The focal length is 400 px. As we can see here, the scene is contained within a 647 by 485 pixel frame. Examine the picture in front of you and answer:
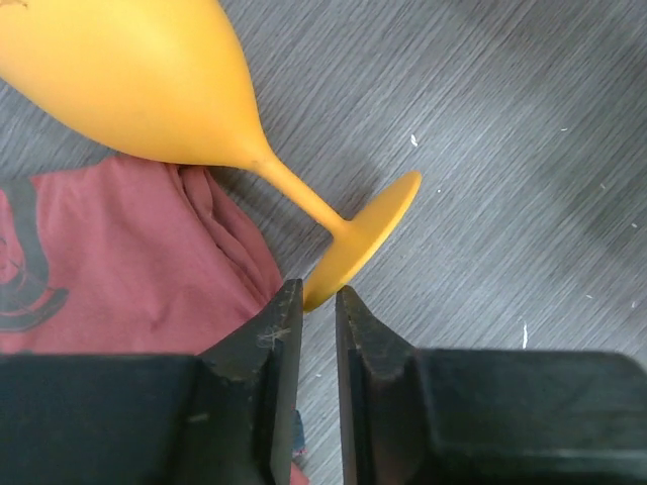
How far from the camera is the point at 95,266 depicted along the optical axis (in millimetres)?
181

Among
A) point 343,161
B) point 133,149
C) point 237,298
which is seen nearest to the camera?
point 133,149

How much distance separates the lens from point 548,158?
200 millimetres

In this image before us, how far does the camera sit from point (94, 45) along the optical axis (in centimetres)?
12.2

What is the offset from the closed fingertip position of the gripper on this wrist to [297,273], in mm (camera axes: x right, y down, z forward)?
(-11, -2, 56)

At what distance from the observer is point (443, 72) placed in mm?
193

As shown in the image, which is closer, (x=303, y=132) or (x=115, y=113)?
(x=115, y=113)

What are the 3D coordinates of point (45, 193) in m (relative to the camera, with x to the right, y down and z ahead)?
(-0.125, -0.023, 0.177)

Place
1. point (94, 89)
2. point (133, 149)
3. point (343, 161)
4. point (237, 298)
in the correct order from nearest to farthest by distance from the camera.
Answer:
point (94, 89)
point (133, 149)
point (237, 298)
point (343, 161)

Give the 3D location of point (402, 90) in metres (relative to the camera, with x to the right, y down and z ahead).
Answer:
(0.039, -0.076, 0.194)

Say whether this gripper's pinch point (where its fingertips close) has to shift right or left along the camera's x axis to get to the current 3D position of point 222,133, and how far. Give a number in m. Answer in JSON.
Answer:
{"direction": "left", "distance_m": 0.034}

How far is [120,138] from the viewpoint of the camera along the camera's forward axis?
145 mm

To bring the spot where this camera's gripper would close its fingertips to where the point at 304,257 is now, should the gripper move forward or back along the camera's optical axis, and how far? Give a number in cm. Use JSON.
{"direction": "forward", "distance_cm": 5.5}

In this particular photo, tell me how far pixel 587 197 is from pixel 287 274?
16.0cm

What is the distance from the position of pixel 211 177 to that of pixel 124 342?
0.090m

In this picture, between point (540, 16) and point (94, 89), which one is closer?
point (94, 89)

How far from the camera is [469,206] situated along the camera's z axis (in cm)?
20.2

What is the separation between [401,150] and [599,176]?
0.104 metres

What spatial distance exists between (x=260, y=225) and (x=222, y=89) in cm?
7.8

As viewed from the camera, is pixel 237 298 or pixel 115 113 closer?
pixel 115 113

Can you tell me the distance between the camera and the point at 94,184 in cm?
17.2

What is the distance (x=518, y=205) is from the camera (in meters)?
0.202

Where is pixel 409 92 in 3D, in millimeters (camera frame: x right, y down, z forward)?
(43, -75, 194)

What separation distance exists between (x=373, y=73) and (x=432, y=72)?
2.9 cm

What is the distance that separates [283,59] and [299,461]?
0.698ft

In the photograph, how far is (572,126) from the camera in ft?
0.648

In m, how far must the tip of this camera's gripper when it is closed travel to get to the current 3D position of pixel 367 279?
0.062
